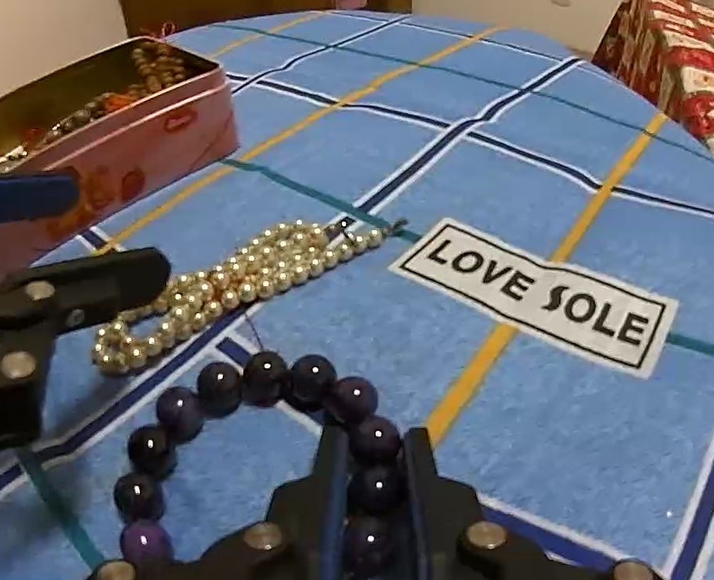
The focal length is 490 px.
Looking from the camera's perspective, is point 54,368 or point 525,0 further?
point 525,0

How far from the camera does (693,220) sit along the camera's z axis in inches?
6.59

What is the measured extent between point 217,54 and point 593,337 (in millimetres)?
357

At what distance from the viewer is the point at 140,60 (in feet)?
0.824

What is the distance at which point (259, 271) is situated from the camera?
17.3 cm

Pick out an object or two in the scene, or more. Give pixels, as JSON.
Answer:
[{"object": "dark purple bead bracelet", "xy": [223, 385]}]

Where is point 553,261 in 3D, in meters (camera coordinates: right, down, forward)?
(0.072, -0.011, 0.168)

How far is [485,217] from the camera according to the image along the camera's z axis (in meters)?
0.190

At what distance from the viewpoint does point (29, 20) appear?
0.928 metres

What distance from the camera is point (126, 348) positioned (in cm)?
15.1

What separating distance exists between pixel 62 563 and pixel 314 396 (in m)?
0.088

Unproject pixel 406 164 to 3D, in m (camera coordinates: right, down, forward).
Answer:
(0.023, -0.059, 0.220)

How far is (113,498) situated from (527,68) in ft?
1.113

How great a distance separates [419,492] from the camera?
0.302ft

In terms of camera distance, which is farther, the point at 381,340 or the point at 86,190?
the point at 86,190

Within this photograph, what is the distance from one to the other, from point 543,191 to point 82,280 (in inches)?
7.09

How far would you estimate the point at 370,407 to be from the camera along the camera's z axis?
0.129m

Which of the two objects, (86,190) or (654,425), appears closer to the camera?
(654,425)
